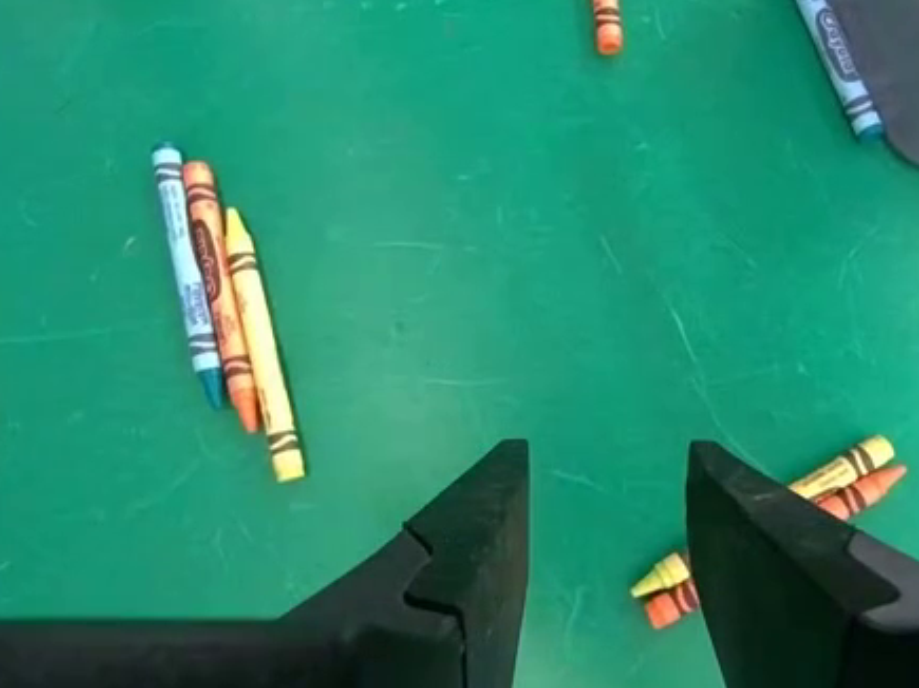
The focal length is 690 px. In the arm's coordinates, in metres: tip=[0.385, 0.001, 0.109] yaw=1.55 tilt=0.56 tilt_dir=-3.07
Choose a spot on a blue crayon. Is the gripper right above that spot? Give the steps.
Blue crayon: at (167, 159)
Going straight down, the gripper lands at: (609, 487)
Gap right in the image ≈ -0.146 m
Gap up in the image ≈ 0.106 m
Image right, in the arm's axes = (cos(yaw), sin(yaw)) = (cos(1.55), sin(1.55)) = (0.021, 1.000)
Image up, in the arm's axes = (-sin(yaw), cos(yaw)) = (-1.000, 0.021)
Move = gap right × image right + gap up × image up = -0.146 × (0.021, 1.000) + 0.106 × (-1.000, 0.021) = (-0.109, -0.144) m
New position = tip + move = (0.385, 0.001) + (-0.109, -0.144) = (0.276, -0.143) m
Distance to move = √((-0.109)² + (-0.144)²) = 0.181 m
Lined up (within 0.02 m)? 0.181 ≥ 0.02, so no
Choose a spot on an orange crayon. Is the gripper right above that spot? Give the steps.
Orange crayon: at (201, 184)
Going straight down, the gripper lands at: (609, 487)
Gap right in the image ≈ -0.134 m
Gap up in the image ≈ 0.097 m
Image right, in the arm's axes = (cos(yaw), sin(yaw)) = (cos(1.55), sin(1.55)) = (0.021, 1.000)
Image up, in the arm's axes = (-sin(yaw), cos(yaw)) = (-1.000, 0.021)
Move = gap right × image right + gap up × image up = -0.134 × (0.021, 1.000) + 0.097 × (-1.000, 0.021) = (-0.100, -0.132) m
New position = tip + move = (0.385, 0.001) + (-0.100, -0.132) = (0.285, -0.131) m
Distance to move = √((-0.100)² + (-0.132)²) = 0.166 m
Lined up (within 0.02 m)? 0.166 ≥ 0.02, so no
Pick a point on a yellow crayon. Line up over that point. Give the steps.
Yellow crayon: at (275, 408)
Going straight down, the gripper lands at: (609, 487)
Gap right in the image ≈ -0.105 m
Gap up in the image ≈ 0.024 m
Image right, in the arm's axes = (cos(yaw), sin(yaw)) = (cos(1.55), sin(1.55)) = (0.021, 1.000)
Image up, in the arm's axes = (-sin(yaw), cos(yaw)) = (-1.000, 0.021)
Move = gap right × image right + gap up × image up = -0.105 × (0.021, 1.000) + 0.024 × (-1.000, 0.021) = (-0.026, -0.104) m
New position = tip + move = (0.385, 0.001) + (-0.026, -0.104) = (0.359, -0.103) m
Distance to move = √((-0.026)² + (-0.104)²) = 0.107 m
Lined up already (within 0.02 m)? 0.107 ≥ 0.02, so no
